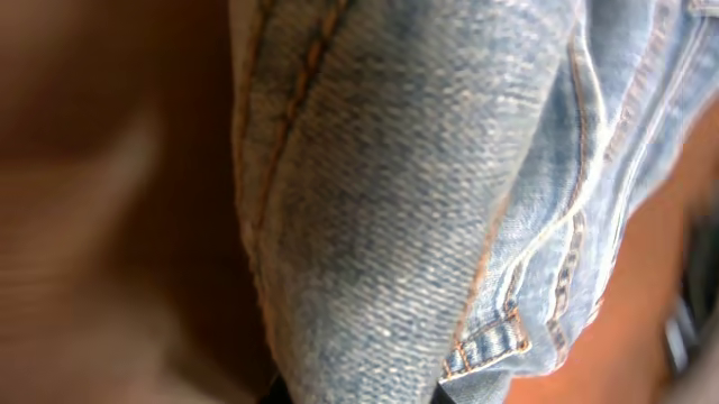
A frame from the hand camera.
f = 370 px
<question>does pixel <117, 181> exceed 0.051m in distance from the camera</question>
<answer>yes</answer>
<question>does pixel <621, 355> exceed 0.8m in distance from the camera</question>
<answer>no</answer>
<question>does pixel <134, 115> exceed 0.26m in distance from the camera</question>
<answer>no</answer>
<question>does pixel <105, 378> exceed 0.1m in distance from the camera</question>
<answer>yes</answer>
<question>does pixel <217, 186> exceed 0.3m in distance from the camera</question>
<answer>no</answer>
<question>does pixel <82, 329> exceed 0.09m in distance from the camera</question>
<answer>yes</answer>
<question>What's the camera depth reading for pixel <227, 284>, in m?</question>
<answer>0.149m</answer>
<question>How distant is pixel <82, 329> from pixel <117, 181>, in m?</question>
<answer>0.053m</answer>
